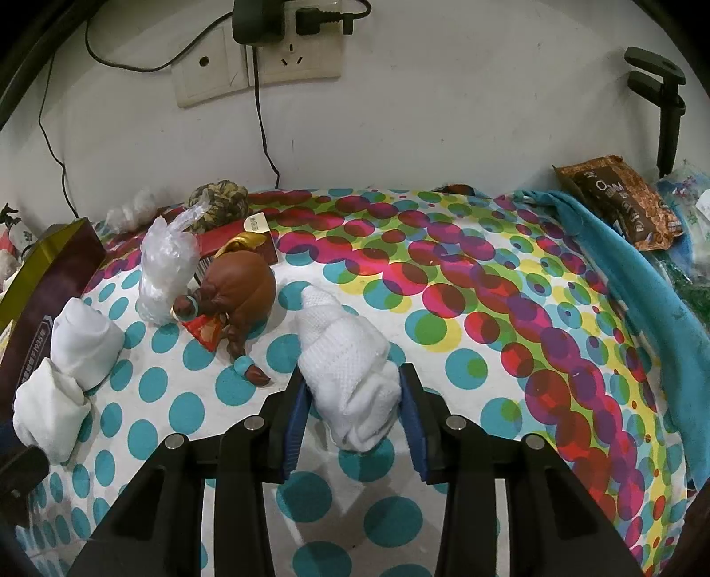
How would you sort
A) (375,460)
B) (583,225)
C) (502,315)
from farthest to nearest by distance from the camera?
(583,225), (502,315), (375,460)

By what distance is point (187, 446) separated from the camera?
62mm

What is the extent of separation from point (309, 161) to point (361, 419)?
0.818 ft

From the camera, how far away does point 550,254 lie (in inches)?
7.86

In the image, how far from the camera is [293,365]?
0.462ft

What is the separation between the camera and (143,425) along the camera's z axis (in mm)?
111

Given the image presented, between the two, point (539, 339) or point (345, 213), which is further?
point (345, 213)

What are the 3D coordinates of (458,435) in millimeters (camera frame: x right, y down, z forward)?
(31, 40, 70)

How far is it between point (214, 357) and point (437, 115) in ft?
0.891

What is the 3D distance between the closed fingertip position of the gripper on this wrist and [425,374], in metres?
0.036

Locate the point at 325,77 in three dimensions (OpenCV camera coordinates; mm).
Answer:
(-26, -201, 182)

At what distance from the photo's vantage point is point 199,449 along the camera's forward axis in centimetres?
6.7

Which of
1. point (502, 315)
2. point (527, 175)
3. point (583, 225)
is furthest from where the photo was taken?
point (527, 175)

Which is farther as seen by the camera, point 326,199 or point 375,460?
point 326,199

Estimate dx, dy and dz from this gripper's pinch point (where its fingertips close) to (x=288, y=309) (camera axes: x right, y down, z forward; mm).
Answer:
(-42, -32, 37)

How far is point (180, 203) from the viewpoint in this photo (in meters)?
0.277

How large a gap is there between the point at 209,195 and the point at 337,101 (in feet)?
0.468

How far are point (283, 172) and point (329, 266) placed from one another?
0.146 meters

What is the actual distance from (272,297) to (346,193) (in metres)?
0.157

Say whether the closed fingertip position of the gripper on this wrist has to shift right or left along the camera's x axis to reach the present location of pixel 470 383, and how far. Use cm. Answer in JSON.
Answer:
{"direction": "right", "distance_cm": 6.0}

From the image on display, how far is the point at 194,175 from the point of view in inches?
10.04

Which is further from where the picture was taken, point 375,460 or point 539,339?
point 539,339

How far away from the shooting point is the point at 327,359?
3.82 inches

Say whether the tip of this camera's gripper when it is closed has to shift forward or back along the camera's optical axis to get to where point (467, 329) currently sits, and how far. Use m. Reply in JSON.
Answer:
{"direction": "forward", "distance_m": 0.023}

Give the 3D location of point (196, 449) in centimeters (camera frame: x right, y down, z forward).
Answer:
(-5.0, 4.7, 6.7)

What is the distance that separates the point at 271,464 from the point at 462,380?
0.105 metres

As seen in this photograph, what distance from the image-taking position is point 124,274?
0.196 metres
